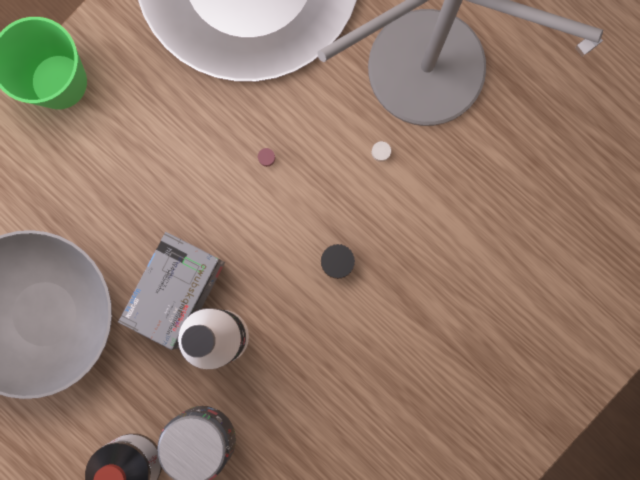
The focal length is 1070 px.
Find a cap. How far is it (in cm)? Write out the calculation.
Location: (337, 261)
Edge pixels: (338, 244), (338, 278)
Apparent size = 278 - 244 = 34 px
Real size ~ 3.8 cm
Depth = focal length * real size / apparent size = 1070 * 3.8 / 34 = 119.6 cm
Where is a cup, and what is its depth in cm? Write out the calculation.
Location: (41, 64)
Edge pixels: (43, 18), (43, 106)
Apparent size = 106 - 18 = 88 px
Real size ~ 9.4 cm
Depth = focal length * real size / apparent size = 1070 * 9.4 / 88 = 114.3 cm
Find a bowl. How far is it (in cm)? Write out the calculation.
Location: (48, 314)
Edge pixels: (55, 392), (56, 235)
Apparent size = sqrt((56 - 55)**2 + (392 - 235)**2) = 157 px
Real size ~ 16.8 cm
Depth = focal length * real size / apparent size = 1070 * 16.8 / 157 = 114.5 cm
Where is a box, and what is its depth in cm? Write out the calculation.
Location: (171, 290)
Edge pixels: (148, 337), (195, 247)
Apparent size = sqrt((195 - 148)**2 + (337 - 247)**2) = 102 px
Real size ~ 10.8 cm
Depth = focal length * real size / apparent size = 1070 * 10.8 / 102 = 113.3 cm
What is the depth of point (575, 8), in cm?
123.3
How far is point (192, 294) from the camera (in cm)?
113.8
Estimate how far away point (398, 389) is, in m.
1.204
